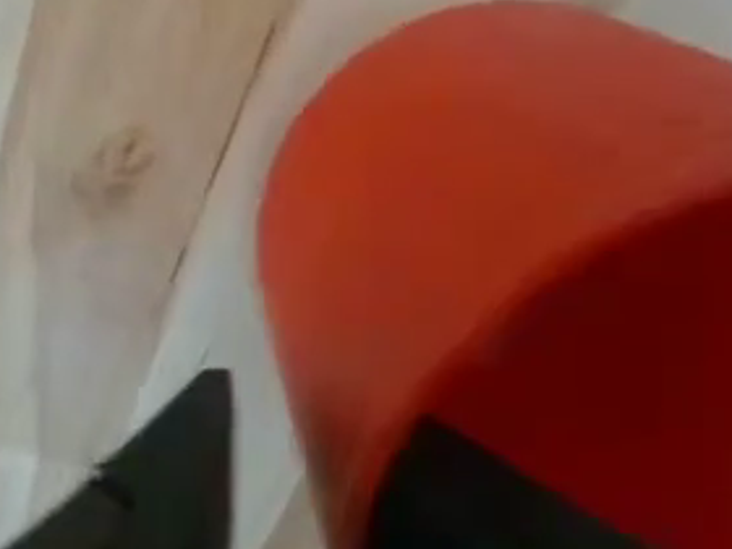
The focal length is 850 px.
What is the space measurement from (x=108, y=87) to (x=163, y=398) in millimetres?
80

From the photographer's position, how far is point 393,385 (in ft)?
0.271

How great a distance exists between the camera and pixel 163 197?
0.598 feet

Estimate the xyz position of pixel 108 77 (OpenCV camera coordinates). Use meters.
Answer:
(-0.053, -0.040, 0.166)

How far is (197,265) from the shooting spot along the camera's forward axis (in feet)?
0.631

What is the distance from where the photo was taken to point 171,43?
0.550 ft

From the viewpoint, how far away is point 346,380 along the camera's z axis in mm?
92

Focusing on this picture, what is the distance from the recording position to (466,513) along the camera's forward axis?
71 millimetres

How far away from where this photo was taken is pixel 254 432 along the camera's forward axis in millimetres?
221

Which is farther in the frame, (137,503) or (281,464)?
(281,464)

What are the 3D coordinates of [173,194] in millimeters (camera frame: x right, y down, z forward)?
(-43, -18, 183)

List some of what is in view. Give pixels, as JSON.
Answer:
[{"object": "red mug", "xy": [620, 278]}]

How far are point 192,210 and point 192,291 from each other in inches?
0.81

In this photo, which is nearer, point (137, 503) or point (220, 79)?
point (137, 503)

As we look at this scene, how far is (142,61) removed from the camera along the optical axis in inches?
6.58

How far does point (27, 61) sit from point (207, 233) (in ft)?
0.180

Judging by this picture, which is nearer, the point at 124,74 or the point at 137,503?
the point at 137,503

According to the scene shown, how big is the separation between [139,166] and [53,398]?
0.063m
